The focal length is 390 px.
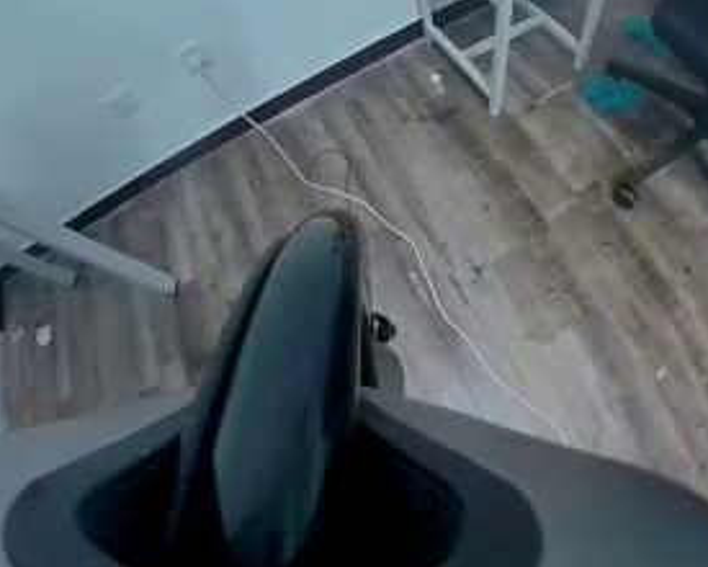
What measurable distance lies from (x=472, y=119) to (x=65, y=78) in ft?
3.887

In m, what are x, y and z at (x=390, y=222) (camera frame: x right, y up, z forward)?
(0.102, 0.165, 1.078)

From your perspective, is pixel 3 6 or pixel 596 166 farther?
pixel 596 166

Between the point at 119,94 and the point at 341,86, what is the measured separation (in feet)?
2.384

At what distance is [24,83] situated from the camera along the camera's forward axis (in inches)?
27.81

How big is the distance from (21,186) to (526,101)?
5.514 ft

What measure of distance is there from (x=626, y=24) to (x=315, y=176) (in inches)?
46.85

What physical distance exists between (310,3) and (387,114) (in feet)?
1.368

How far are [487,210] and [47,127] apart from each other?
1.300 meters

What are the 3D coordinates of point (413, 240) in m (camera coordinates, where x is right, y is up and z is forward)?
(0.161, 0.111, 1.055)

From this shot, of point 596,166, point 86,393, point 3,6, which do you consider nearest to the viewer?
point 3,6

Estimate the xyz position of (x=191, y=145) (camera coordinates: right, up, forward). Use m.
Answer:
(-0.554, 0.461, 1.191)

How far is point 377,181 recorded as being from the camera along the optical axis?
3.640 ft

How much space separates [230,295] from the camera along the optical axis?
1127 millimetres

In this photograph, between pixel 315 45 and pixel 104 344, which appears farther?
pixel 104 344

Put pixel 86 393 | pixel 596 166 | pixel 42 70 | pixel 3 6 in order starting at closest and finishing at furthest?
1. pixel 3 6
2. pixel 42 70
3. pixel 596 166
4. pixel 86 393

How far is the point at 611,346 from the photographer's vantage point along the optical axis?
91.2 centimetres

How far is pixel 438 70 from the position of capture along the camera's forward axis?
1143 millimetres

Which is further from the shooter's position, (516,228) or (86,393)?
(86,393)

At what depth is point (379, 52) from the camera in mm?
1165

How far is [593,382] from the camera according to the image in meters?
0.907

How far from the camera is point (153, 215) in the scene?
1250 mm

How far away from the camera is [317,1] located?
35.75 inches
